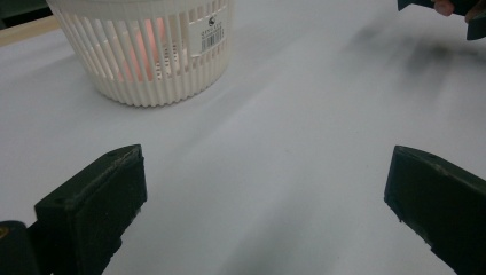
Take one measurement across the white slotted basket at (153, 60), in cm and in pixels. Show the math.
Real size ≈ 13.4 cm
Edges: (76, 53), (229, 53)
Apparent size = 229 − 76 = 153 px
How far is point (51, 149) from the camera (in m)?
0.196
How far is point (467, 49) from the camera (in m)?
0.342
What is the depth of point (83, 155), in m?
0.195
